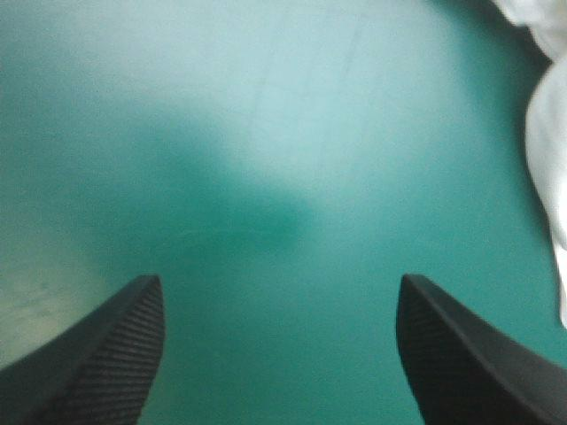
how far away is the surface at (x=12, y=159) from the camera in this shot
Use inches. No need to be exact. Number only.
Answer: 6
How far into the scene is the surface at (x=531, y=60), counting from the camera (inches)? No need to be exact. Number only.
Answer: 8
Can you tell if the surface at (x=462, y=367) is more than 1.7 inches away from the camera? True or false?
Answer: true
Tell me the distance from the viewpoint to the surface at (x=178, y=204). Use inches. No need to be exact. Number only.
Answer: 7
